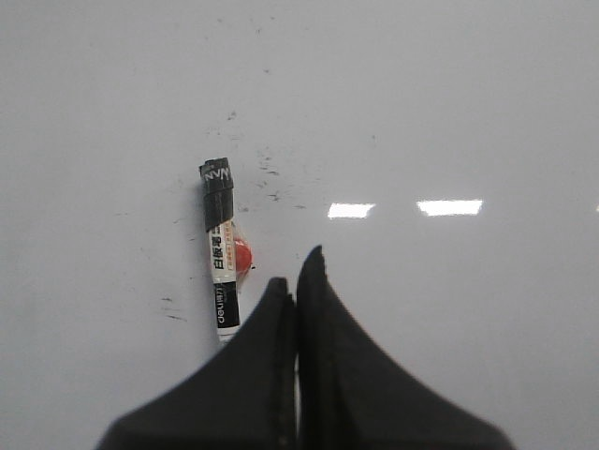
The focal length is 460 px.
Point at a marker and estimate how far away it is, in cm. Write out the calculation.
Pixel: (215, 172)
Endpoints: (209, 251), (234, 249)
Span in the image = √((234 − 209)² + (251 − 249)²) = 25 px
True span ≈ 1.6 cm
Depth = focal length × true span ÷ span in the image = 460 × 1.6 ÷ 25 = 29.4 cm
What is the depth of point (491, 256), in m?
0.32
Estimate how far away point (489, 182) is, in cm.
32.6
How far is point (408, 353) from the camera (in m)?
0.32
